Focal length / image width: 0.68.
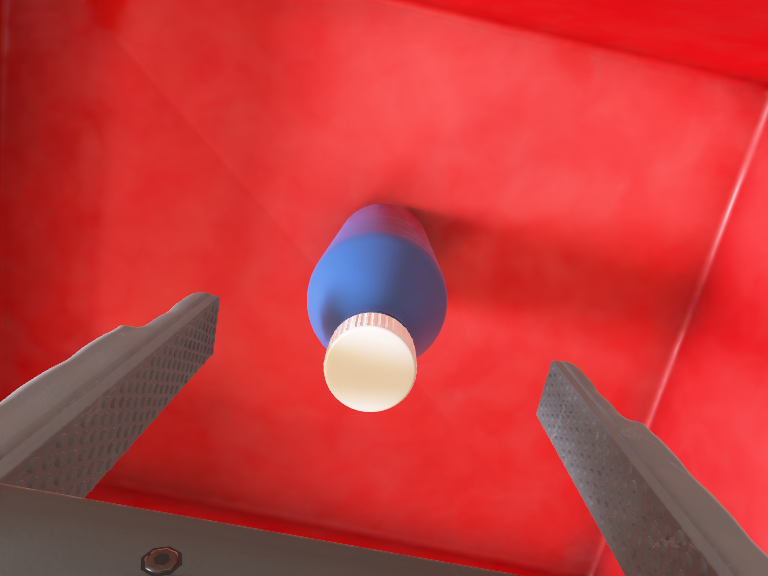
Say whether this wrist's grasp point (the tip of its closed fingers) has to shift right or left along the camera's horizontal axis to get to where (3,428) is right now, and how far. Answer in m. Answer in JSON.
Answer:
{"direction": "left", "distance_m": 0.070}

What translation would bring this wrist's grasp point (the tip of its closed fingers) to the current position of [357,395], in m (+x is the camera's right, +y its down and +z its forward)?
(-0.008, 0.010, -0.024)

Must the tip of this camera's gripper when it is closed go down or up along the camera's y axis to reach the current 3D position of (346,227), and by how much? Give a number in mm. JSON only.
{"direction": "up", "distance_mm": 62}

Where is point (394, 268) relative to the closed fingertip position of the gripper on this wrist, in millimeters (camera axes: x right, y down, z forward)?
(5, -35, 25)

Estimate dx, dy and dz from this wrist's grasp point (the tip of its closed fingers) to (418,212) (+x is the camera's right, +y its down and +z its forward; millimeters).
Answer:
(27, -84, 199)

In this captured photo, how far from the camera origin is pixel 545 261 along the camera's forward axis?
414 millimetres

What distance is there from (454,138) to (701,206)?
194mm

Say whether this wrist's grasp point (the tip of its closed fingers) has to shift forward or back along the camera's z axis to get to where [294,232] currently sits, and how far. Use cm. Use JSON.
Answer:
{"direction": "forward", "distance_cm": 20.5}

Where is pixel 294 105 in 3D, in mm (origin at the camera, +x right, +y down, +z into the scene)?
(-65, -133, 388)

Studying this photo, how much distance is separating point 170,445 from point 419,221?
0.286 meters

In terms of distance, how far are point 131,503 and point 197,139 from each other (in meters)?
0.307

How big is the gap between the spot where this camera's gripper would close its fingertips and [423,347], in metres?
0.043

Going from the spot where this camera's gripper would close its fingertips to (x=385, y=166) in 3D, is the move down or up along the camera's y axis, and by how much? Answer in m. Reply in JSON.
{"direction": "up", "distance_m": 0.117}

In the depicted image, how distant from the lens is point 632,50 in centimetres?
36.7

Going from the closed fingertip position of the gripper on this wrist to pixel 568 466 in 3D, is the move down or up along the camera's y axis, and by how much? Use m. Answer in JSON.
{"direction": "down", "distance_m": 0.031}

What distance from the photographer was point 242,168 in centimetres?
40.0

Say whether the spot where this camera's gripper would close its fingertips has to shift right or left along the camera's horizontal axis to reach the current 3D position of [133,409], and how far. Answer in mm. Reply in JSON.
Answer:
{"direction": "left", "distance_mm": 64}

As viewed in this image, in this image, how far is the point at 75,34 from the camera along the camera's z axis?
1.243ft

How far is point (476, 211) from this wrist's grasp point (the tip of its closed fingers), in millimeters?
227

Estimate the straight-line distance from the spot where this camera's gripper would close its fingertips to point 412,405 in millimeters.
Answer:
251
